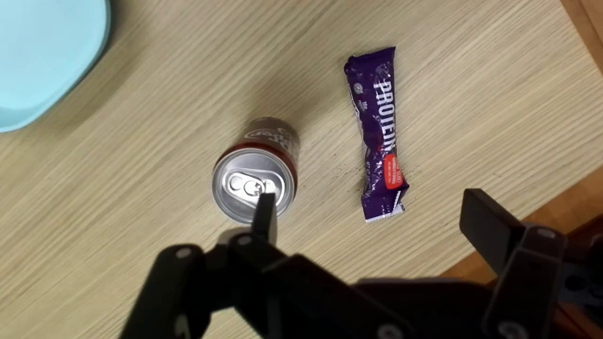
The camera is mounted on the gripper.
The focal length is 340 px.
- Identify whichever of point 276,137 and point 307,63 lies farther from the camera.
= point 307,63
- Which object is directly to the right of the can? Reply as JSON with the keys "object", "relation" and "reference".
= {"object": "purple protein bar", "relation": "to the right of", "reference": "can"}
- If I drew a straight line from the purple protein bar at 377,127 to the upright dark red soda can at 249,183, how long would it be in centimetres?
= 12.3
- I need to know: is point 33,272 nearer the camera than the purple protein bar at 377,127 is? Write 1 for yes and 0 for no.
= 0
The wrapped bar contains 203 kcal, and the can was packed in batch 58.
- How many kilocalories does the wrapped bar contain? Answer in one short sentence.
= The wrapped bar contains 203 kcal.
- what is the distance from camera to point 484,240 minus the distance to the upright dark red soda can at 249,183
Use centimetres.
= -8.3
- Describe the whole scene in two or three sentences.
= A light wood-grain surface is seen from above, with a metal drink can standing on it and a purple wrapped protein bar lying nearby. Part of a light-blue dish shows in the upper left corner. Black gripper parts reach in from the bottom of the picture.
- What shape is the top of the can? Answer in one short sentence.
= The top of the can is round.
